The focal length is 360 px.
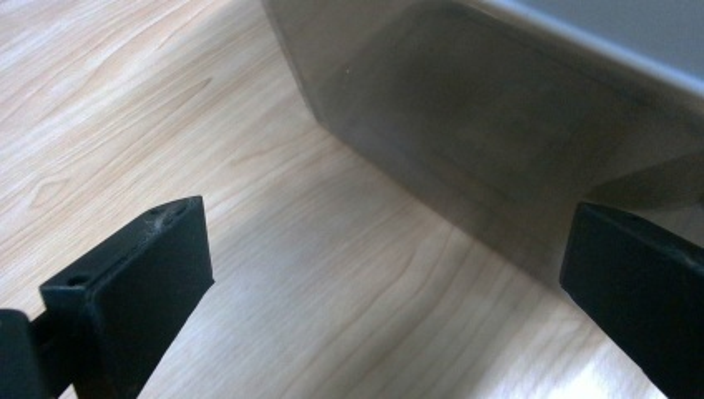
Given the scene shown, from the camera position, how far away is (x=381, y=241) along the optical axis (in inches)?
6.37

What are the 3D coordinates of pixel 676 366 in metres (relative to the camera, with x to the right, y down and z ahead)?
(0.056, 0.029, 0.062)

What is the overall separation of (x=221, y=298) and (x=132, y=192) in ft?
0.252

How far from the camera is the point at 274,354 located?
145 mm

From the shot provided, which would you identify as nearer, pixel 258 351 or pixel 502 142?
pixel 502 142

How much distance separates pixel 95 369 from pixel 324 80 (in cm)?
12.2

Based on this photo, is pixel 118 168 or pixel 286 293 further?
pixel 118 168

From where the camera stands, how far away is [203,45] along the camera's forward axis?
0.731 feet

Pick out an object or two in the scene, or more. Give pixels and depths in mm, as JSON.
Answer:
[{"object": "box wall", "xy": [498, 125], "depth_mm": 91}]

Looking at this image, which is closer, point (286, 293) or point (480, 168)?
point (480, 168)

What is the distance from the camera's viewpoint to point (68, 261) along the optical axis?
16.8 centimetres

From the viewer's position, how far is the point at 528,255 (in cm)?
13.6

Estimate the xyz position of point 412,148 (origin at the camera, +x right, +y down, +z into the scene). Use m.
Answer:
(0.023, -0.019, 0.137)

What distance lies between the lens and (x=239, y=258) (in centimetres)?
16.3

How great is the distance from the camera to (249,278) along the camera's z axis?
159mm

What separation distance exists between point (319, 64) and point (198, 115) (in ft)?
0.313

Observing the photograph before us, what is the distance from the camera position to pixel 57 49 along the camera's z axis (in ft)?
0.758

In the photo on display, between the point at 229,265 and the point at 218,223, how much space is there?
0.022 m
